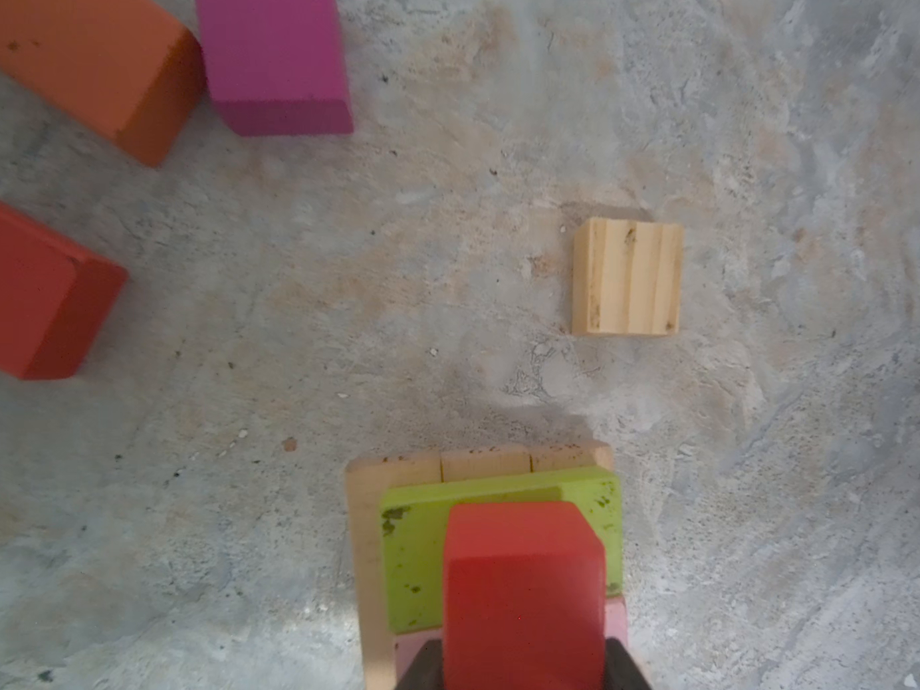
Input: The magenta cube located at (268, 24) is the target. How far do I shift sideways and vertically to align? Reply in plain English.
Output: Translate 2.3 inches left and 4.6 inches up.
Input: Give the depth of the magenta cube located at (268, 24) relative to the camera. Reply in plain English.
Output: That's 4.1 inches.
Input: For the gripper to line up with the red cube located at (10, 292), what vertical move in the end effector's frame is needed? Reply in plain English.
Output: 2.6 inches up relative to the gripper axis.
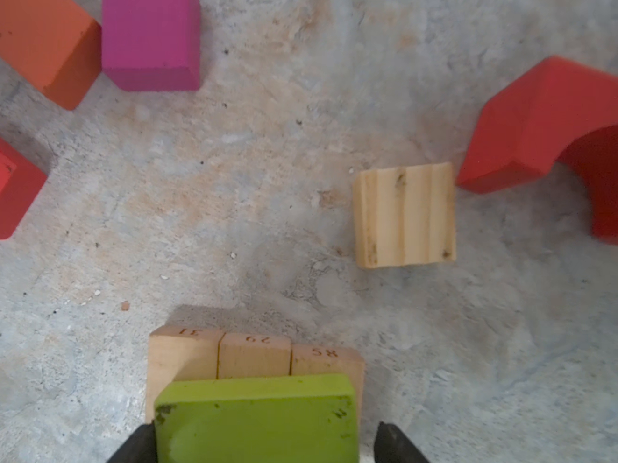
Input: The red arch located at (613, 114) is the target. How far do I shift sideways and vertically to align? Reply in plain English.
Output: Translate 3.6 inches right and 3.3 inches up.
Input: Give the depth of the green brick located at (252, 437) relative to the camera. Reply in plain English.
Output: That's 3.6 inches.
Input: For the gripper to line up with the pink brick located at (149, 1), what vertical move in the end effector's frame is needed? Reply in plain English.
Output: 4.4 inches up relative to the gripper axis.
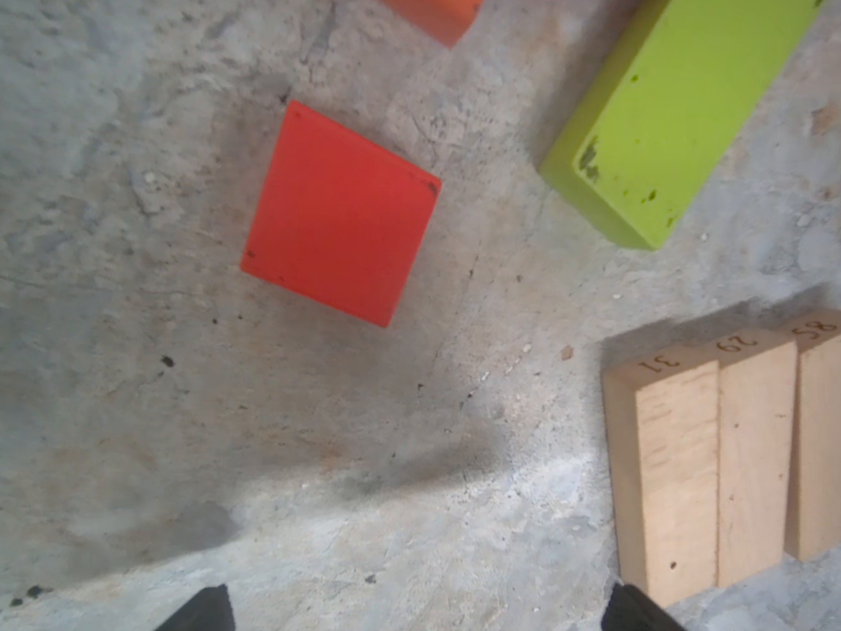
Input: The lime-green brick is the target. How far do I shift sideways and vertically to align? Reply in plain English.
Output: Translate 2.5 inches right and 4.2 inches up.
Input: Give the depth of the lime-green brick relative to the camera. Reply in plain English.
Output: That's 3.3 inches.
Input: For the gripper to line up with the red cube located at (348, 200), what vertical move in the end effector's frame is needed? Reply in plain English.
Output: 3.0 inches up relative to the gripper axis.
